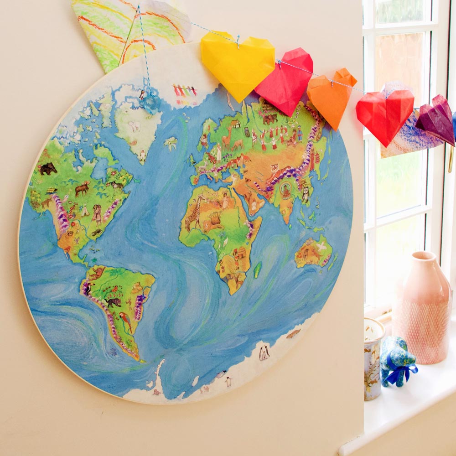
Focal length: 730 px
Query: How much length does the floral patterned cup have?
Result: about 0.15m
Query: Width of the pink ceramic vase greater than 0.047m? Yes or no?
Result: yes
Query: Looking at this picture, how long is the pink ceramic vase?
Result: about 0.22m
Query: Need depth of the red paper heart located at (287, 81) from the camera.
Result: about 1.05m
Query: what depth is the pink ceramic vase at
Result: about 1.42m
